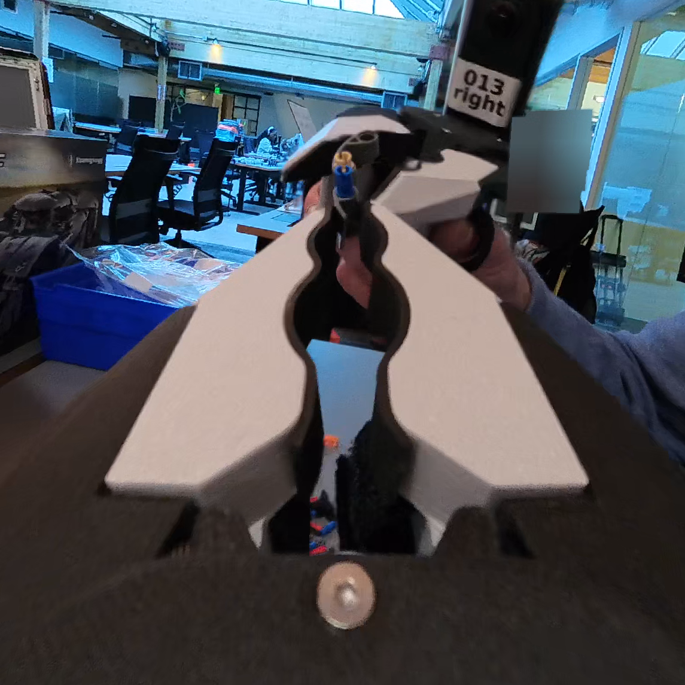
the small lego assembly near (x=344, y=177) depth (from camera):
13 centimetres
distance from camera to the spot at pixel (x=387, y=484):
8 centimetres
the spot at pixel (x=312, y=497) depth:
45 centimetres
